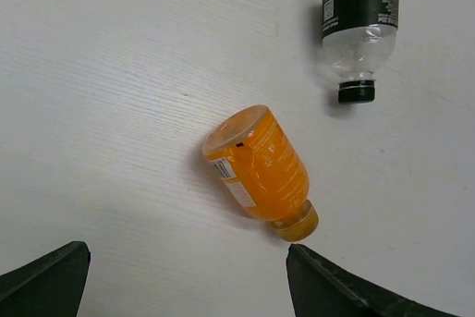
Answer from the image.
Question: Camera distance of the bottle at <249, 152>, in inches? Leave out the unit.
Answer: 10

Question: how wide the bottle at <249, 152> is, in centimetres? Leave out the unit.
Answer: 6

